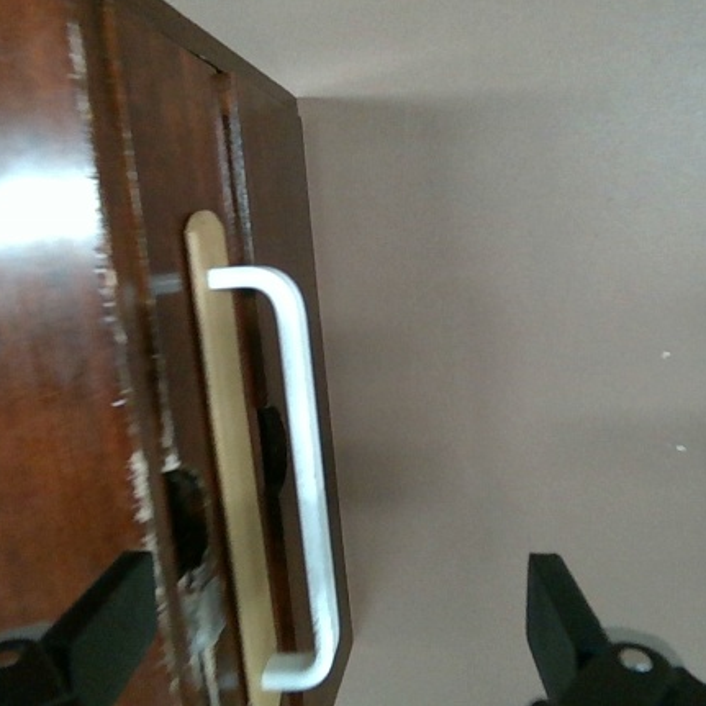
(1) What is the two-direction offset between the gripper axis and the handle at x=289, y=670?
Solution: left by 2.5 cm, down by 7.1 cm
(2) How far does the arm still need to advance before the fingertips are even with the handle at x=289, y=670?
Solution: 7.6 cm
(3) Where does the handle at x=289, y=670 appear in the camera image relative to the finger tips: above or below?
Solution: below
